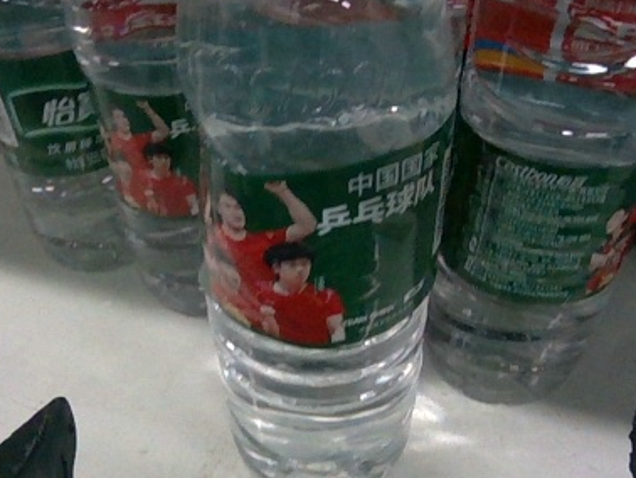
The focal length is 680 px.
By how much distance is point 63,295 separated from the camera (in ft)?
1.002

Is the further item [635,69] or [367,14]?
[635,69]

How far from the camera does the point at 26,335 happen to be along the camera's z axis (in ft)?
0.943

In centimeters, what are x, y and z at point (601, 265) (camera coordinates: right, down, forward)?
(8.6, 0.8, 20.6)

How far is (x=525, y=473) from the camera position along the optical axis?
239mm

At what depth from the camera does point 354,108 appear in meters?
0.123

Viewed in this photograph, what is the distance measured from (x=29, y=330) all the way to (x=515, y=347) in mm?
205

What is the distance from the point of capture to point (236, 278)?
0.149 meters

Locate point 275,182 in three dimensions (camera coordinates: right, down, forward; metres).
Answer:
(-0.008, -0.011, 0.127)

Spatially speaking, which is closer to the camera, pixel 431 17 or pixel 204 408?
pixel 431 17

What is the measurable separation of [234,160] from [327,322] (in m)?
0.046

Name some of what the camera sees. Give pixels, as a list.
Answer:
- water [317, 182]

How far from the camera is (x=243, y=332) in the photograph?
163 mm

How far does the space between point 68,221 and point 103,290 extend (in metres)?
0.037

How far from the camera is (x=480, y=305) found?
0.739 feet

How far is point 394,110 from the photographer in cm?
12.5

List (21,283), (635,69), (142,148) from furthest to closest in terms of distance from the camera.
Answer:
(21,283) > (142,148) > (635,69)

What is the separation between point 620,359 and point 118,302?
0.712ft
